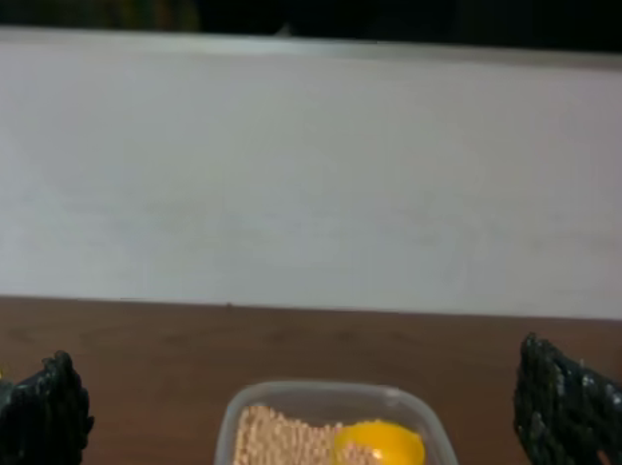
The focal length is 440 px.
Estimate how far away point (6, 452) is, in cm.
7.3
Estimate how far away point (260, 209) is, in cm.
61.2
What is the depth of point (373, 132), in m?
0.588
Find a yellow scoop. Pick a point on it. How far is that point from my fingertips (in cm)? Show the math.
Where the fingertips would meet: at (286, 397), depth ≈ 9.5 cm
Yellow scoop: at (396, 446), depth ≈ 31.2 cm
Forward = object depth - fingertip depth = 31.2 - 9.5 = 21.7 cm
Right of the fingertips ≈ 7.9 cm
Down from the fingertips ≈ 11.6 cm
Distance = √(forward² + right² + down²) = √(21.7² + 7.9² + 11.6²) = 25.8 cm
